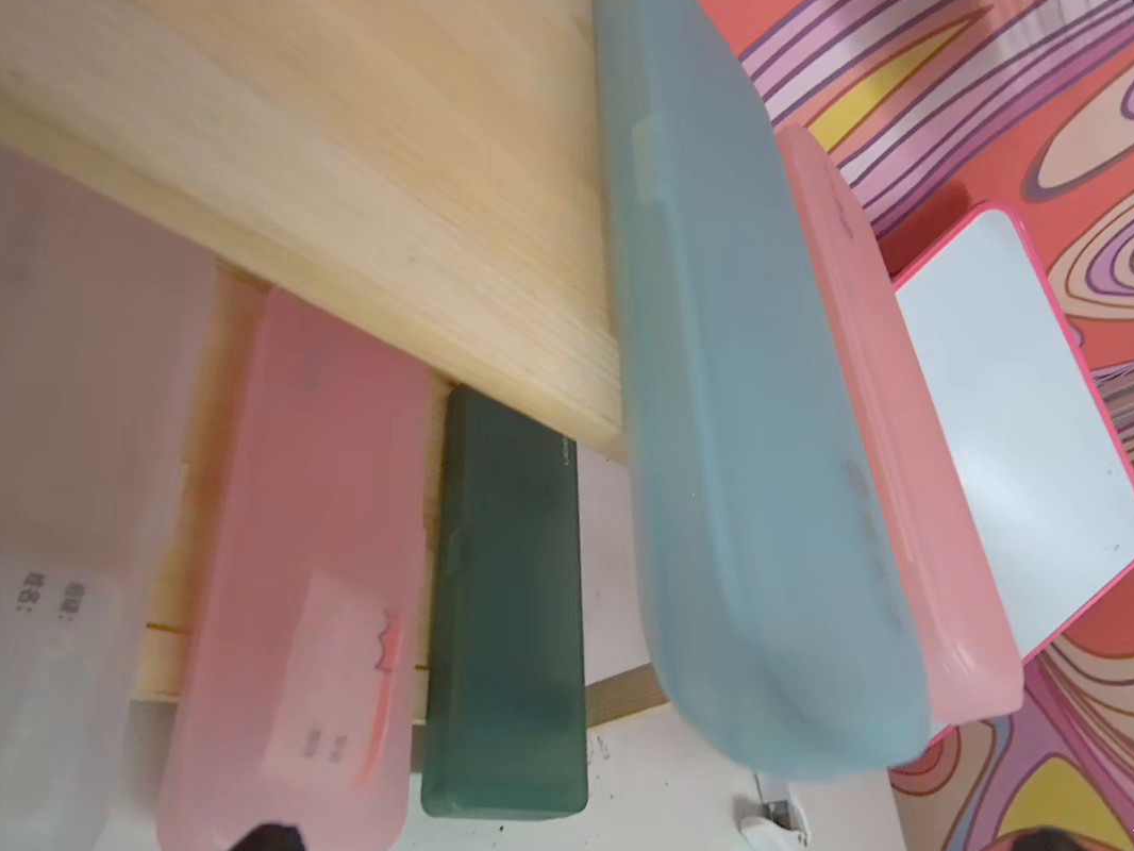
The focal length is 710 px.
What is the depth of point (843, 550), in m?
0.138
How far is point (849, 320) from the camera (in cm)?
23.1
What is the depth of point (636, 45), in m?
0.178
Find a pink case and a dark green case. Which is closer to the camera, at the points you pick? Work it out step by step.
Pink case: at (296, 704), depth ≈ 23.7 cm
Dark green case: at (502, 745), depth ≈ 28.9 cm
Compare the depths: 23.7 < 28.9
Closer to the camera: pink case
